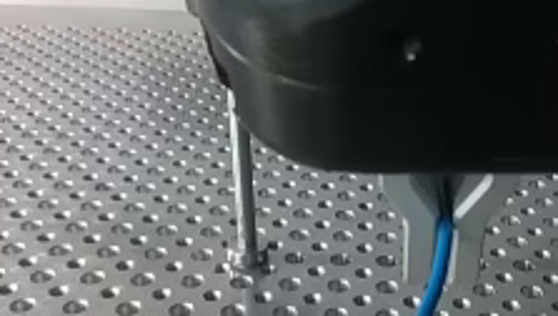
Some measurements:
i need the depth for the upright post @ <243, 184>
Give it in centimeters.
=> Somewhere near 31.4 centimeters.
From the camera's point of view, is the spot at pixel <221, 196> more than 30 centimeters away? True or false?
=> True
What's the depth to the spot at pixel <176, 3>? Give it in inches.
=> That's 45.9 inches.
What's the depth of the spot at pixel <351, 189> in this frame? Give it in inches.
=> 15.2 inches.
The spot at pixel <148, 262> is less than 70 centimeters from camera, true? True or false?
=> True
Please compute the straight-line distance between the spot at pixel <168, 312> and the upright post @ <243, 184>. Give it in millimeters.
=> I'd say 59 millimeters.
